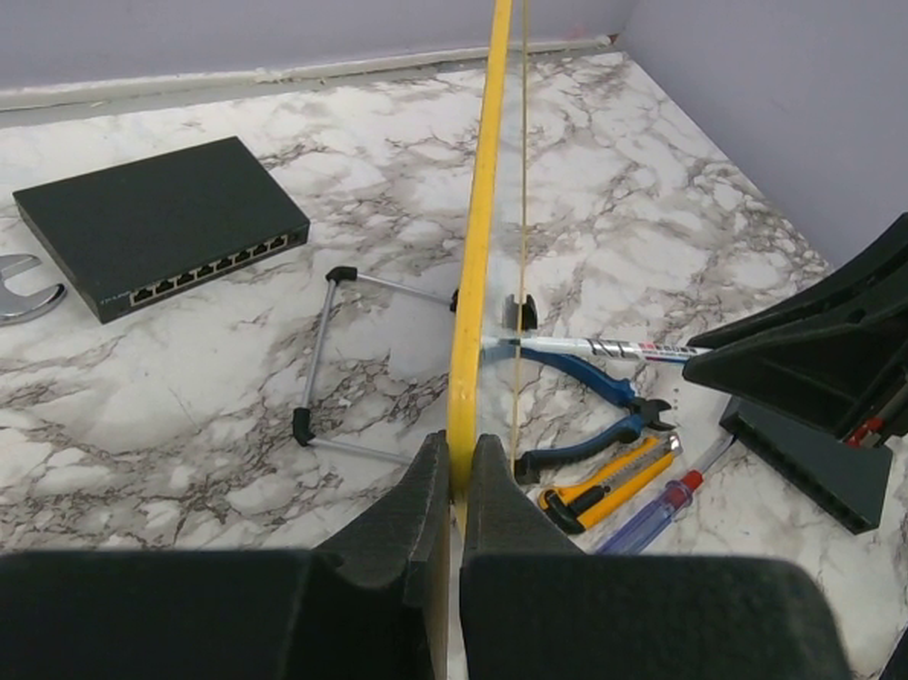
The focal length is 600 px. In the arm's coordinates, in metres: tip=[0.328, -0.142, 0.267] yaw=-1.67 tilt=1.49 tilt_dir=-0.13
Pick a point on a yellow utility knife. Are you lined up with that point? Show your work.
Yellow utility knife: at (574, 506)
Going straight down, the gripper lands at: (466, 448)
Error right in the image ~ 0.149 m
Error up in the image ~ 0.092 m, after correcting for the viewing angle (in raw pixels, the point is below the landing spot)
Image right, in the arm's axes = (cos(yaw), sin(yaw)) = (cos(-1.67), sin(-1.67)) = (-0.099, -0.995)
Image up, in the arm's axes = (-sin(yaw), cos(yaw)) = (0.995, -0.099)
Move = error right * image right + error up * image up = 0.149 * (-0.099, -0.995) + 0.092 * (0.995, -0.099) = (0.077, -0.157) m
New position = tip + move = (0.328, -0.142) + (0.077, -0.157) = (0.405, -0.299) m
Distance to move = sqrt(0.077**2 + (-0.157)**2) = 0.175 m
Lined up (within 0.02 m)? 0.175 >= 0.02, so no
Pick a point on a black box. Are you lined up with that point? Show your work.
Black box: at (138, 232)
Going straight down, the gripper lands at: (466, 448)
Error right in the image ~ -0.172 m
Error up in the image ~ 0.238 m
Image right, in the arm's axes = (cos(yaw), sin(yaw)) = (cos(-1.67), sin(-1.67)) = (-0.099, -0.995)
Image up, in the arm's axes = (-sin(yaw), cos(yaw)) = (0.995, -0.099)
Move = error right * image right + error up * image up = -0.172 * (-0.099, -0.995) + 0.238 * (0.995, -0.099) = (0.254, 0.148) m
New position = tip + move = (0.328, -0.142) + (0.254, 0.148) = (0.582, 0.006) m
Distance to move = sqrt(0.254**2 + 0.148**2) = 0.294 m
Lined up (within 0.02 m)? 0.294 >= 0.02, so no
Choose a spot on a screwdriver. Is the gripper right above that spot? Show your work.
Screwdriver: at (652, 519)
Going straight down, the gripper lands at: (466, 448)
Error right in the image ~ 0.217 m
Error up in the image ~ 0.095 m, after correcting for the viewing angle (in raw pixels, the point is below the landing spot)
Image right, in the arm's axes = (cos(yaw), sin(yaw)) = (cos(-1.67), sin(-1.67)) = (-0.099, -0.995)
Image up, in the arm's axes = (-sin(yaw), cos(yaw)) = (0.995, -0.099)
Move = error right * image right + error up * image up = 0.217 * (-0.099, -0.995) + 0.095 * (0.995, -0.099) = (0.073, -0.225) m
New position = tip + move = (0.328, -0.142) + (0.073, -0.225) = (0.401, -0.367) m
Distance to move = sqrt(0.073**2 + (-0.225)**2) = 0.237 m
Lined up (within 0.02 m)? 0.237 >= 0.02, so no
